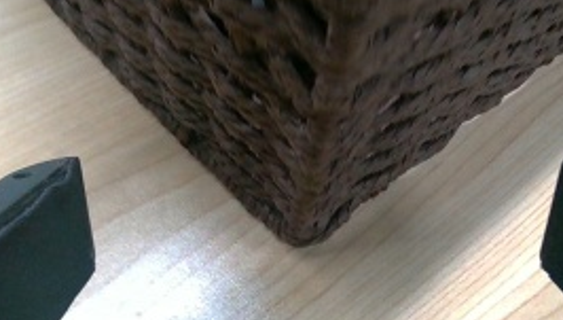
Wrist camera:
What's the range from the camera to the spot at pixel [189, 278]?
14.2 cm
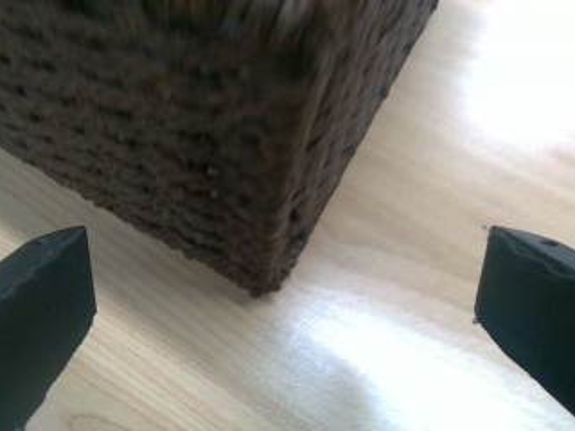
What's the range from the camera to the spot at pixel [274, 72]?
6.1 cm
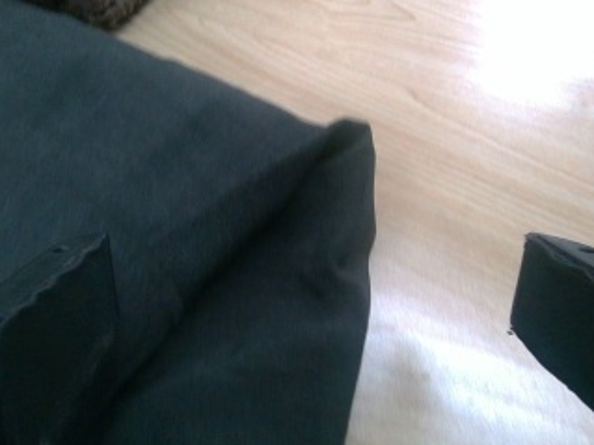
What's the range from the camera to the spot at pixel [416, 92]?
18.9 cm
